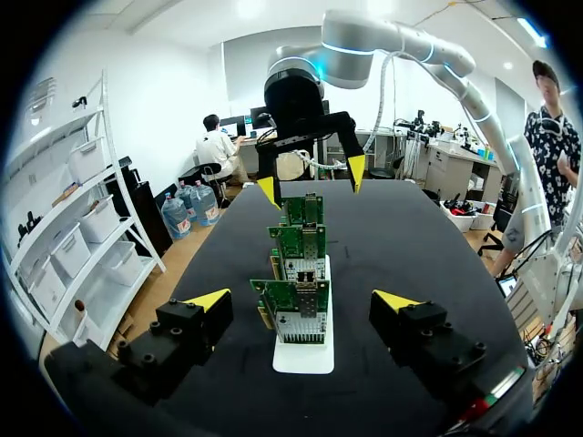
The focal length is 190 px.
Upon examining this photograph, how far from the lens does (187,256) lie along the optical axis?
1.505m

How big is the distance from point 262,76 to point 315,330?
10.775 ft

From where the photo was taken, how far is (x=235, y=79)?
2.364 metres

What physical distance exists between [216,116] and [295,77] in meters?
2.298

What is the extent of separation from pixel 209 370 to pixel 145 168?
2246 millimetres

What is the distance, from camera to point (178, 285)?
1.064 ft

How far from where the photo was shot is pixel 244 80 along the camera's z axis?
237.4 cm

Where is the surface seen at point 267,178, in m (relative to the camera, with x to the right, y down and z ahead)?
(-0.039, -0.052, 0.221)

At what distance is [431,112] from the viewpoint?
214.1cm

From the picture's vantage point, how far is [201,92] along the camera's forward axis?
226.5 cm

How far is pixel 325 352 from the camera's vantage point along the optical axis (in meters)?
0.214

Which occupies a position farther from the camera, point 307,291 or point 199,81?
point 199,81

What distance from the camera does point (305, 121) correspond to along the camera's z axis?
21.6 centimetres

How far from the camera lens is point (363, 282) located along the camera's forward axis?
0.316 m

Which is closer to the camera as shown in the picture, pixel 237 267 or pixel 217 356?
pixel 217 356

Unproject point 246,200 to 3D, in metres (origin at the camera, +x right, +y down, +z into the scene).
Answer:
(-0.185, -0.075, 0.636)

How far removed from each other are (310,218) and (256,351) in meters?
0.215

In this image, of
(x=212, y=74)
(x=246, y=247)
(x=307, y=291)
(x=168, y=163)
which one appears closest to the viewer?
(x=307, y=291)

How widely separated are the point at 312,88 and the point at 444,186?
1.999 meters

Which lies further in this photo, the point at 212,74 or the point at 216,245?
the point at 212,74

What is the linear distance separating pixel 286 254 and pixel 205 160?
2.279 meters

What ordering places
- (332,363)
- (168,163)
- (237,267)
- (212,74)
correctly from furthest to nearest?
1. (212,74)
2. (168,163)
3. (237,267)
4. (332,363)

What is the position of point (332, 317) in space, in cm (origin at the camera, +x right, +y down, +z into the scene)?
(4.8, 14.4, 26.3)
